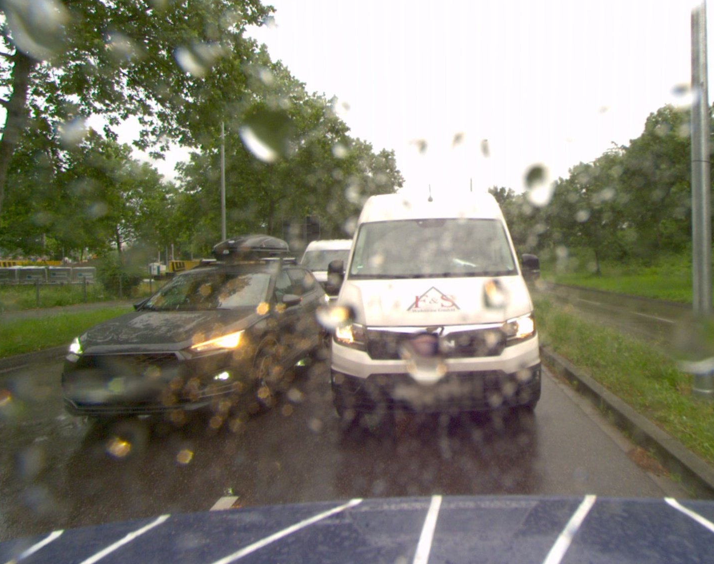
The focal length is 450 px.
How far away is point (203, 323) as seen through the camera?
17.9ft

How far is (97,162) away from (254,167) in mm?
9181

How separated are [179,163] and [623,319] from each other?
2085cm

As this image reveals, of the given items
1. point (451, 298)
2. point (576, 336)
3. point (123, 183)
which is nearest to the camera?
point (451, 298)

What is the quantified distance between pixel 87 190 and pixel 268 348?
12952 millimetres

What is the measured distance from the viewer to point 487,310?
4.00 meters

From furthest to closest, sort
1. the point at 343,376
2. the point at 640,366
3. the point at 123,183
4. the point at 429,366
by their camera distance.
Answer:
the point at 123,183
the point at 640,366
the point at 343,376
the point at 429,366

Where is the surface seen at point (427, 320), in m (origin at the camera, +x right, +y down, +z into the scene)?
(0.65, 0.34, 4.01)

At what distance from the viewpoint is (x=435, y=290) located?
14.8 ft

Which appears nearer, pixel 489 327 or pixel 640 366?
pixel 489 327

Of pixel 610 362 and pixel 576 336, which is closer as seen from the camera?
pixel 610 362

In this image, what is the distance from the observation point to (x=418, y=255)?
5.94m

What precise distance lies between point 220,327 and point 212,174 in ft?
64.5

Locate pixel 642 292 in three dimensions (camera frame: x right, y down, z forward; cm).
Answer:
(1395, 56, 2012)

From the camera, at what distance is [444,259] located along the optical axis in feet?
19.4

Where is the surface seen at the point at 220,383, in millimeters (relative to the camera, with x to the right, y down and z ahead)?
(-1185, 919, 4466)

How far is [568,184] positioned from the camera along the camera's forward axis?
3645cm

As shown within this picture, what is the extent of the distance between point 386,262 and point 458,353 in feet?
8.37

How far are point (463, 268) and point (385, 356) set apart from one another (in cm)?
224

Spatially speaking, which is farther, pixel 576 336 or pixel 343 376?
pixel 576 336

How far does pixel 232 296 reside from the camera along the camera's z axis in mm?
7876

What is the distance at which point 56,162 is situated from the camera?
46.9 feet

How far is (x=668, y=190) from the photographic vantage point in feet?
66.8
